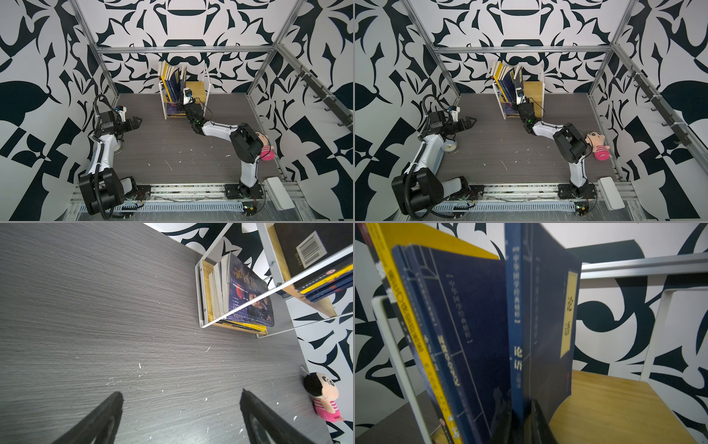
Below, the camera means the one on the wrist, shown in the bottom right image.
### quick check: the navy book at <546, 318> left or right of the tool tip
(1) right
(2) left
1

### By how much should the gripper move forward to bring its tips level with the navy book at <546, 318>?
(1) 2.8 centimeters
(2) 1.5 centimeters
1

